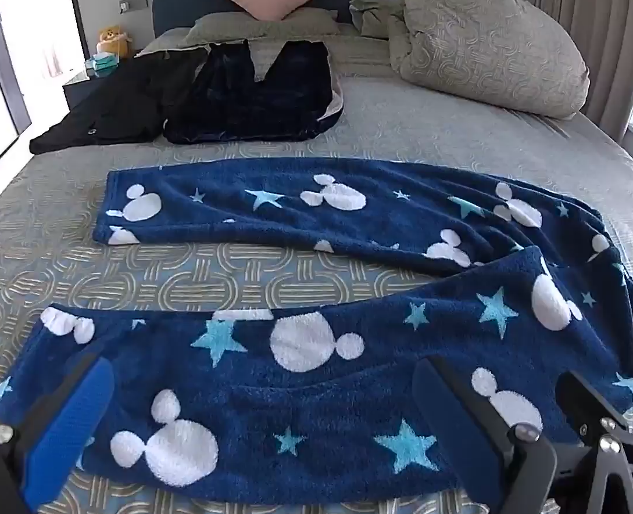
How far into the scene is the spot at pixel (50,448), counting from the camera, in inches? 2.3
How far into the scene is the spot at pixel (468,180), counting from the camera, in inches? 20.0
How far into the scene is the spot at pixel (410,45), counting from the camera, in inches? 37.9
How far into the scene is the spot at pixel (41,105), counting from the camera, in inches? 78.7
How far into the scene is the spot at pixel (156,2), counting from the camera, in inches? 51.1
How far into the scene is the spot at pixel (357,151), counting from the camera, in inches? 23.2
